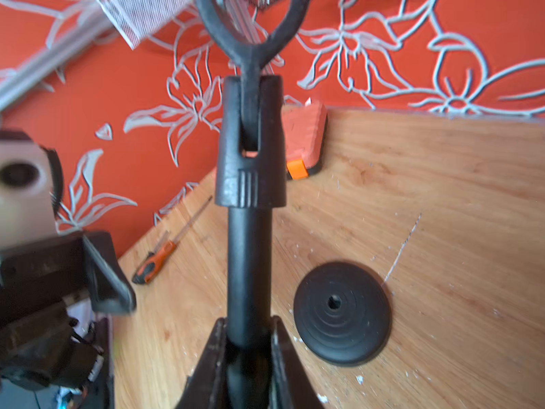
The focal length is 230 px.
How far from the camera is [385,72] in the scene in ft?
1.609

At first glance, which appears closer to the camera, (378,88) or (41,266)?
(41,266)

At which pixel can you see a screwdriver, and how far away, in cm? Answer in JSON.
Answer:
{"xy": [156, 261], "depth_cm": 50.8}

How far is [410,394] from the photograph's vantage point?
0.236 meters

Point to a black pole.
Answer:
[248, 247]

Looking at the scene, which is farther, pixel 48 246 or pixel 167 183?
pixel 167 183

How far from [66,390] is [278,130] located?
0.633 m

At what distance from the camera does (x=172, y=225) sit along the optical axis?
0.619 meters

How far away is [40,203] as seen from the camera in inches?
6.36

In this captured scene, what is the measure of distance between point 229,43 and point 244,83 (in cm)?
1.1

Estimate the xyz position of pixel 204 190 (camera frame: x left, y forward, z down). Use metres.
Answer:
(0.206, 0.662, -0.041)

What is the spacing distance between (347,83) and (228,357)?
2.040ft

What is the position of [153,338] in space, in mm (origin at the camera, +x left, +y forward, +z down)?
(220, 403, 228)

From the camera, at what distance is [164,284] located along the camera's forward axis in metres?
0.479

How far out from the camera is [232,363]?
0.071 meters

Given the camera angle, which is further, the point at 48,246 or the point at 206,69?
the point at 206,69

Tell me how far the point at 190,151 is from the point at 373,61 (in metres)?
0.527

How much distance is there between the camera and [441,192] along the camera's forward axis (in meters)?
0.348

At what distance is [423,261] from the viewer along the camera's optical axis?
30.4 cm
